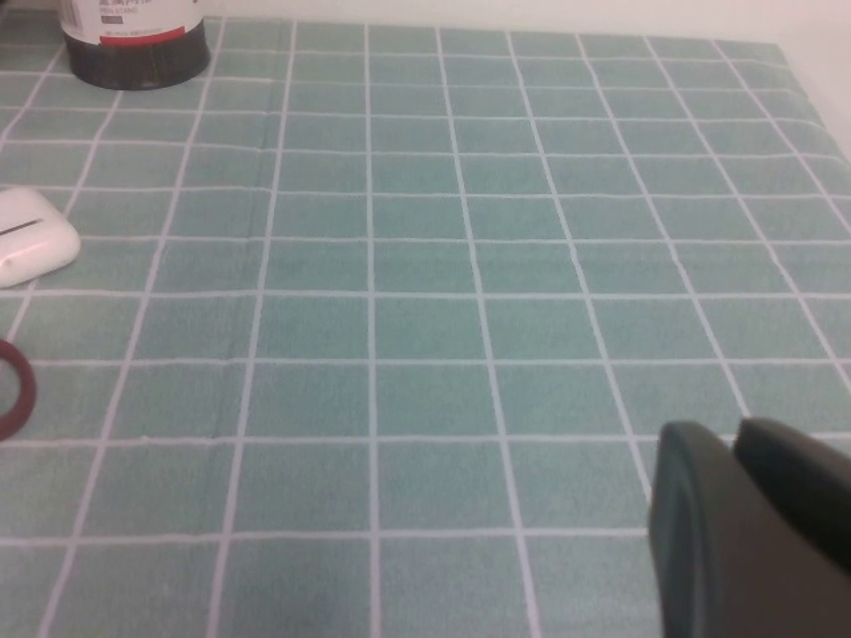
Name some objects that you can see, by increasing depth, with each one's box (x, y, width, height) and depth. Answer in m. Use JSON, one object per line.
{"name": "white plastic object", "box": [0, 187, 81, 100], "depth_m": 0.331}
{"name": "black bottle", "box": [59, 0, 151, 90], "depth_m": 0.447}

